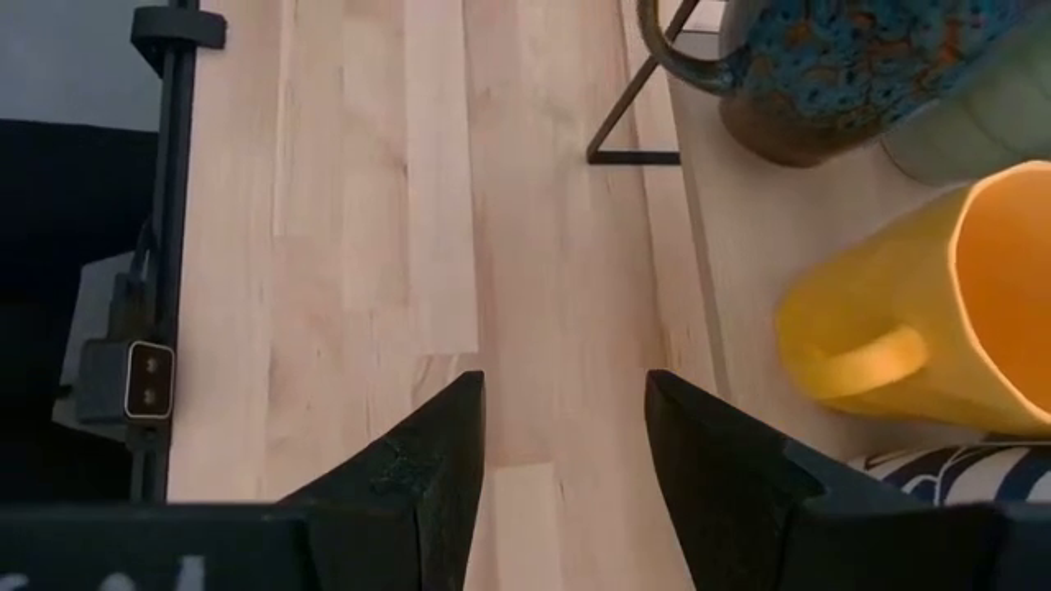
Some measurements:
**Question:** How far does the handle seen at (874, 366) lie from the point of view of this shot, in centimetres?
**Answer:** The handle seen at (874, 366) sits about 16.8 centimetres away.

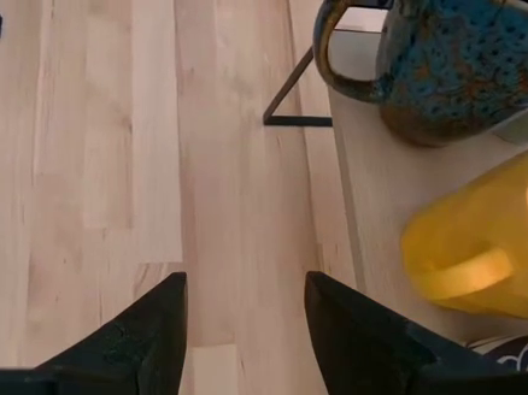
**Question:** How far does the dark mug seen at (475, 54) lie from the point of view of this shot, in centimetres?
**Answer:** The dark mug seen at (475, 54) sits about 18.4 centimetres away.

